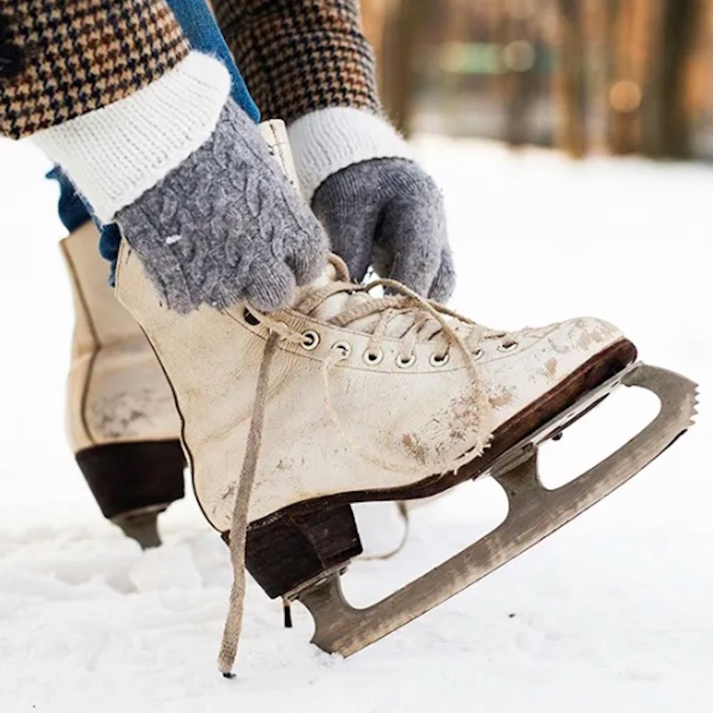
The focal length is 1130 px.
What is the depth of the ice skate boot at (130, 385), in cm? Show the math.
Endpoints: (77, 228), (157, 547)
Actual size ≈ 38.9 cm
Apparent size = √((157 - 77)² + (547 - 228)²) = 329 px
Distance = focal length × actual size / apparent size = 1130 × 38.9 / 329 = 133.6 cm
